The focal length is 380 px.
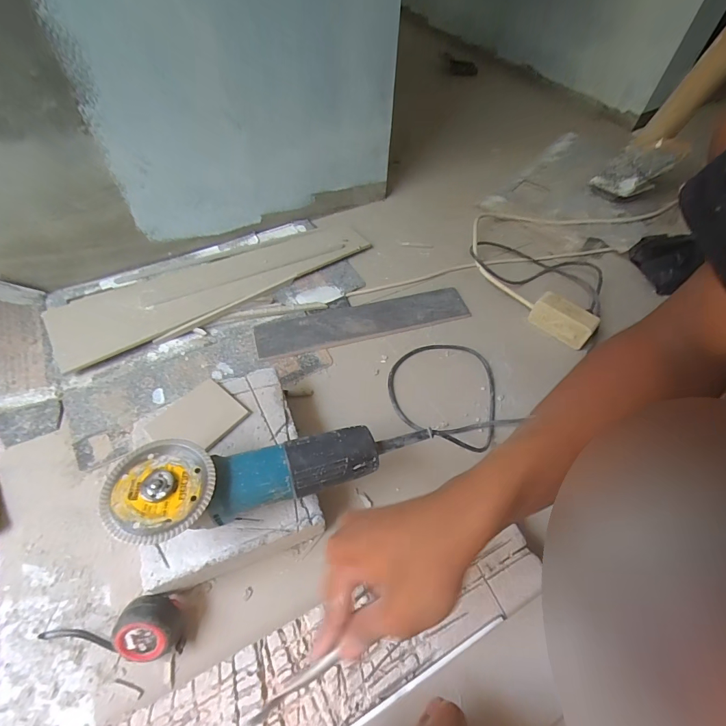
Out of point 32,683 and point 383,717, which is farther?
point 32,683

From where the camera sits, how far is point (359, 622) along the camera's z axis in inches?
10.34

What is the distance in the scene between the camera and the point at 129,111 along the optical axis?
540mm

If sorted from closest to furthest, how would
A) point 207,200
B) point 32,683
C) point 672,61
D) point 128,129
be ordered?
point 32,683 → point 128,129 → point 207,200 → point 672,61

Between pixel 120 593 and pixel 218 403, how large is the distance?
0.790 ft

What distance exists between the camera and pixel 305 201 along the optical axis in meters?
0.796

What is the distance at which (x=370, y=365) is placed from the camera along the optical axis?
649 millimetres

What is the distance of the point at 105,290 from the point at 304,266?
36.1cm

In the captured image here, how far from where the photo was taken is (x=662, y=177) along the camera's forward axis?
91.2 centimetres

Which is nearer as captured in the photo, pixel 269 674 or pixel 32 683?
pixel 269 674

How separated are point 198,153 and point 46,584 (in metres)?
0.633

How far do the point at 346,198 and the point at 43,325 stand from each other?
2.040 feet

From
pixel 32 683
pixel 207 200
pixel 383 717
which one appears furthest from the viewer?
pixel 207 200

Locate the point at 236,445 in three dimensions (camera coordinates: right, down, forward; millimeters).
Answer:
(-159, 104, 482)

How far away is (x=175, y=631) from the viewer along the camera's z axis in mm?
399

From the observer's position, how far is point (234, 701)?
0.342 m

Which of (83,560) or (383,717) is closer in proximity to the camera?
(383,717)

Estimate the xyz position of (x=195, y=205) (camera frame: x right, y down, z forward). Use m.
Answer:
(-0.304, -0.285, 0.695)

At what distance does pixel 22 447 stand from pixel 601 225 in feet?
3.882

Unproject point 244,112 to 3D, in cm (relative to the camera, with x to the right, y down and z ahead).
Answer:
(-18.7, -39.3, 60.1)

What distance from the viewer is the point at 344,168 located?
81.0 cm

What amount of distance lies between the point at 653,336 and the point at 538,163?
37.73 inches

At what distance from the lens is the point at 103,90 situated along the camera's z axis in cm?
51.1
